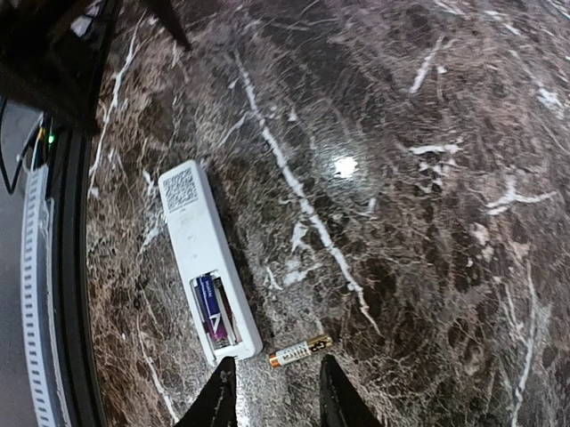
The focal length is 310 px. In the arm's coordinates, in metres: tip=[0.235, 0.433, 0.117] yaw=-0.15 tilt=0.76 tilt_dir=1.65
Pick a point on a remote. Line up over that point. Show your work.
Remote: pixel (201, 240)
Where the gripper would land: (309, 338)
Offset right in the image: about -0.072 m
Offset up in the image: about 0.065 m
Image right, in the arm's axes = (cos(yaw), sin(yaw)) = (cos(-0.15), sin(-0.15)) = (0.989, -0.149)
Image up, in the arm's axes = (-sin(yaw), cos(yaw)) = (0.149, 0.989)
Move = offset right * image right + offset up * image up = -0.072 * (0.989, -0.149) + 0.065 * (0.149, 0.989) = (-0.062, 0.075) m
New position = tip + move = (0.235, 0.433) + (-0.062, 0.075) = (0.173, 0.508) m
Length of the move = sqrt((-0.062)^2 + 0.075^2) = 0.097 m
Lined up before moving (within 0.02 m)? 0.097 >= 0.02, so no
